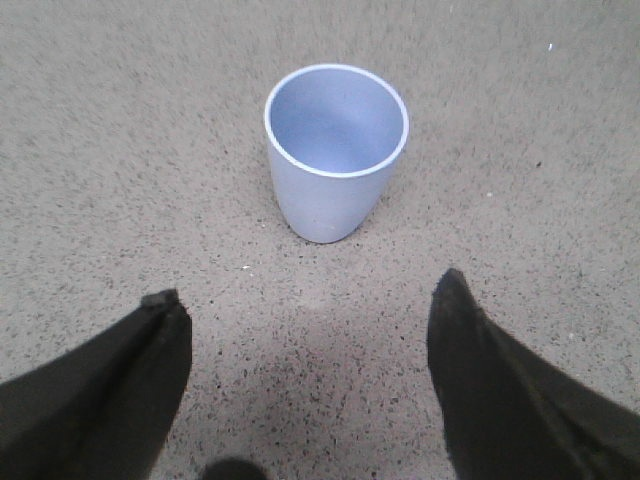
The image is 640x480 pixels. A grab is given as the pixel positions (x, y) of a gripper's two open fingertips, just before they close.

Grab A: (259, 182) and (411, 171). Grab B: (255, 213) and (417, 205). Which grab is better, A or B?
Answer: A

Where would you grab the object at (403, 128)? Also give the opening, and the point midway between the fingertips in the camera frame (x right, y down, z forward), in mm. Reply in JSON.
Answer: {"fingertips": [[256, 139], [408, 161]], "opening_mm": 90, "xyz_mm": [7, -39, 288]}

